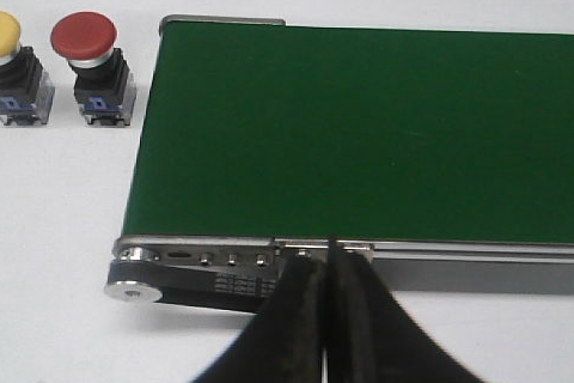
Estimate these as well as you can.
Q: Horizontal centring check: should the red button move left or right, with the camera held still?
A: right
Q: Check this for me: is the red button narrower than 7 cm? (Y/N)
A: Y
